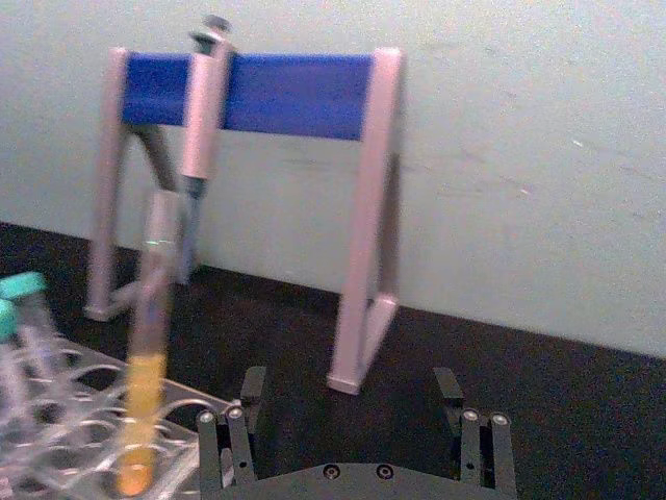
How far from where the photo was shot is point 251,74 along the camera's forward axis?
0.355 meters

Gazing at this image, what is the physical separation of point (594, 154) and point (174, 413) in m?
0.434

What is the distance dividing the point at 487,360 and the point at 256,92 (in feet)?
1.084

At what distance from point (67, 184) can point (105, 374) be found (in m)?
0.420

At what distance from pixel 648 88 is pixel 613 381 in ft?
0.869

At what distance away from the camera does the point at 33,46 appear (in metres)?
0.568

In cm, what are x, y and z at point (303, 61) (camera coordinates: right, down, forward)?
(-2.2, -15.7, 34.0)

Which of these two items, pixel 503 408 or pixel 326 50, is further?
pixel 326 50

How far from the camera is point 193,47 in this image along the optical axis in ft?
1.599

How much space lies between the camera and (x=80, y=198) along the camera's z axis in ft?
2.084

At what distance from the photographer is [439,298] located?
1.571ft

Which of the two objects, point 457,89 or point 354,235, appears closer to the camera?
point 354,235

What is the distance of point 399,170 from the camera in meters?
0.375

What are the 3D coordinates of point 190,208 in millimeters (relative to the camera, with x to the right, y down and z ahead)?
(-125, -37, 367)

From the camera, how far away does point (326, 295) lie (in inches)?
19.98

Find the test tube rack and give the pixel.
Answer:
(62,453)

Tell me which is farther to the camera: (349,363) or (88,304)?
(88,304)

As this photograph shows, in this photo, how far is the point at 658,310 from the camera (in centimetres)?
40.6
